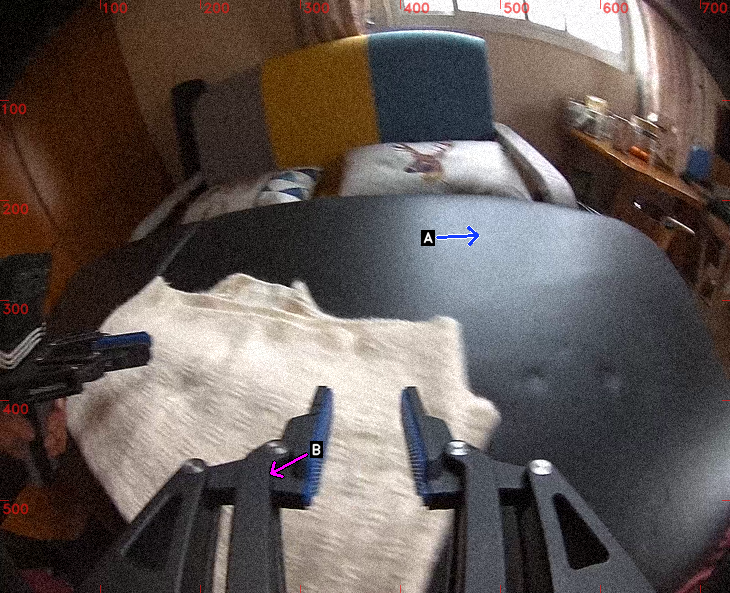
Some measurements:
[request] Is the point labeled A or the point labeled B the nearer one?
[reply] the point labeled B
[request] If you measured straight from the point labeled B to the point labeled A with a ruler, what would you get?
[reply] approximately 359 mm
